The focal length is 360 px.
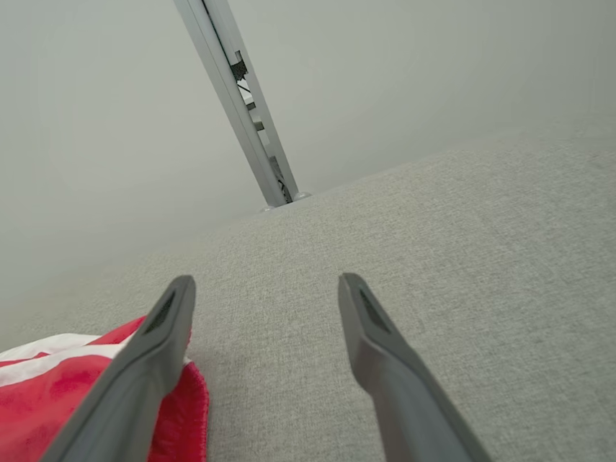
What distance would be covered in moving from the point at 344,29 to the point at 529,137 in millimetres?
294

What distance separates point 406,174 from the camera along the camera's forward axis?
0.356 m

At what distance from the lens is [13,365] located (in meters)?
0.231

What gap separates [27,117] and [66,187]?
127mm

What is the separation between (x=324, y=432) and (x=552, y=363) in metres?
0.103

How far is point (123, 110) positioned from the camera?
0.525 m

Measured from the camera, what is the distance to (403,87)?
55.0 cm

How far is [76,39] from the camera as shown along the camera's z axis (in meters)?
0.464

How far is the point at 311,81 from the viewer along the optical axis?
53.6 centimetres

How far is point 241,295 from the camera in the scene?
26.2 centimetres

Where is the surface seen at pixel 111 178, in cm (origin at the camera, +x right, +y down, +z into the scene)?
(-34.3, -9.2, 58.1)

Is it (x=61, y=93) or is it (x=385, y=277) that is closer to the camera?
(x=385, y=277)

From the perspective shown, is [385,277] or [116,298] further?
[116,298]

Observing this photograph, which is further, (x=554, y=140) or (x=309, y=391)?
(x=554, y=140)

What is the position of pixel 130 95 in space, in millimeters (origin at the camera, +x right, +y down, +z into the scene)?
(-274, -210, 515)

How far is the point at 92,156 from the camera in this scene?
21.89 inches

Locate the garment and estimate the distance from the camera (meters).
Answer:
(10, 412), 0.201 meters

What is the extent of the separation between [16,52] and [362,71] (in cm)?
51.5
